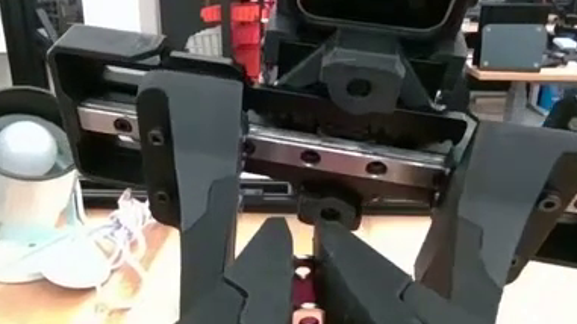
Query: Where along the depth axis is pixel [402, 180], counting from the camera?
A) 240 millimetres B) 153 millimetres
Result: B
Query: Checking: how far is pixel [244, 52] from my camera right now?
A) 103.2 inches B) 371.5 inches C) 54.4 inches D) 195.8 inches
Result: A
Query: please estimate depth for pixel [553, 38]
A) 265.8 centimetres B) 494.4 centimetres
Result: A
